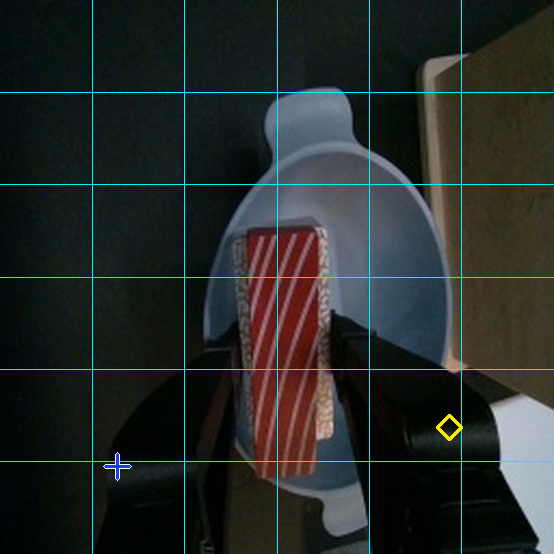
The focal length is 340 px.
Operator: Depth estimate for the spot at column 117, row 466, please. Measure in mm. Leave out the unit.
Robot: 70
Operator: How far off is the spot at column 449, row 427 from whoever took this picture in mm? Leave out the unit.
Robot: 73
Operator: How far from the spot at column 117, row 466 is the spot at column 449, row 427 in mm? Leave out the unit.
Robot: 71
